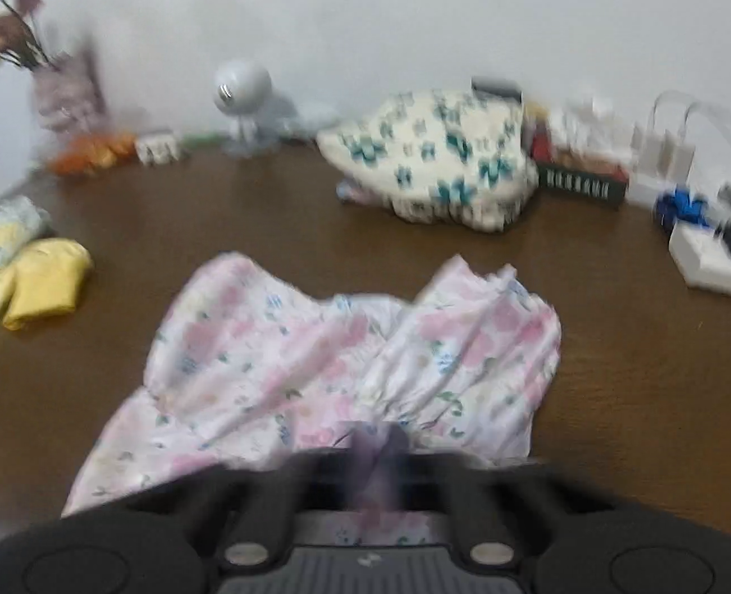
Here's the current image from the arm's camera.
(1) Along the viewing direction, how far away is the spot at (x=472, y=36)?
Solution: 43.1 cm
(2) How far is the spot at (x=136, y=200) from me, looking through this camera?
Solution: 48.8 cm
(3) Compare the depth of the spot at (x=239, y=252) and the spot at (x=274, y=197); which is closer to the camera?
Solution: The spot at (x=239, y=252)
(4) Work out how far the spot at (x=682, y=318) is from the camera's viewpoint.
Solution: 23.2 cm
(5) What's the spatial distance between the spot at (x=472, y=36) and the spot at (x=136, y=200)?
Solution: 47.7 cm
(6) Give the depth of the spot at (x=322, y=260) relative to the camera.
Solution: 31.7 cm
(7) The spot at (x=682, y=318) is how far from the spot at (x=274, y=197)?
Solution: 38.9 cm
